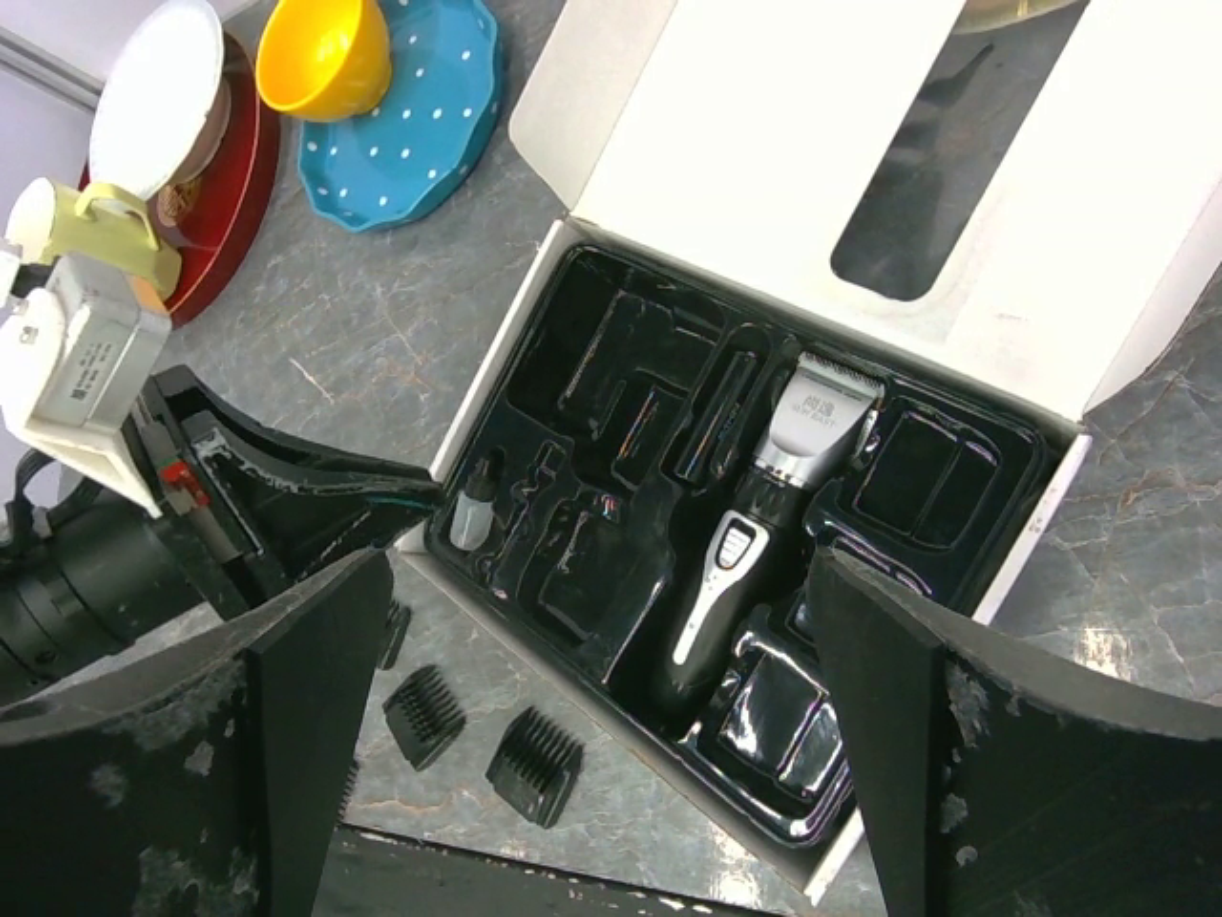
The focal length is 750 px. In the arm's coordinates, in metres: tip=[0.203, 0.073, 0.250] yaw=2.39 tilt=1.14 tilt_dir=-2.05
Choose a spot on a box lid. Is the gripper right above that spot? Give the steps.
Box lid: at (718, 132)
Going straight down, the gripper lands at: (831, 589)
Error right in the image ≈ -0.035 m
Error up in the image ≈ 0.216 m
Image right, in the arm's axes = (cos(yaw), sin(yaw)) = (cos(2.39), sin(2.39)) = (-0.731, 0.683)
Image up, in the arm's axes = (-sin(yaw), cos(yaw)) = (-0.683, -0.731)
Move = error right * image right + error up * image up = -0.035 * (-0.731, 0.683) + 0.216 * (-0.683, -0.731) = (-0.122, -0.182) m
New position = tip + move = (0.203, 0.073) + (-0.122, -0.182) = (0.081, -0.109) m
Distance to move = sqrt((-0.122)^2 + (-0.182)^2) = 0.219 m
Lined up (within 0.02 m)? 0.219 >= 0.02, so no
